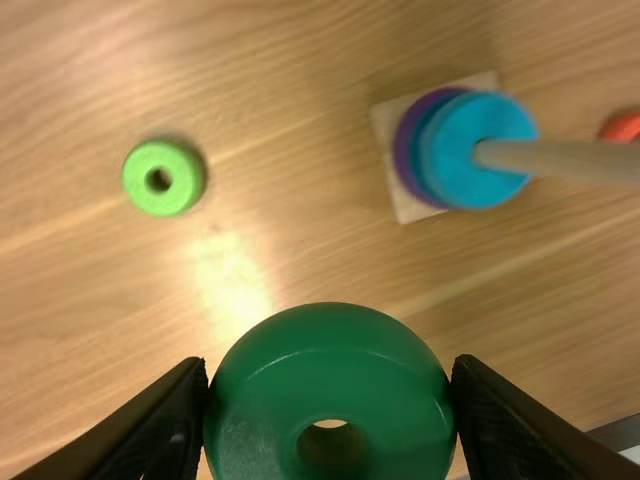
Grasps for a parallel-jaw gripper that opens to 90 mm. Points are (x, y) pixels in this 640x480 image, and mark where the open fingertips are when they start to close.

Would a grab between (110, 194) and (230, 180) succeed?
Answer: Yes

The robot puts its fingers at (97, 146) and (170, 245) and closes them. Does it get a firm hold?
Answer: No

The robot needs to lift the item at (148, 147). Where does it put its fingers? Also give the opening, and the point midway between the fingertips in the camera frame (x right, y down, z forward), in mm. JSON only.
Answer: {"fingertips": [[147, 126], [187, 226]], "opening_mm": 73, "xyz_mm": [-109, -42, 274]}

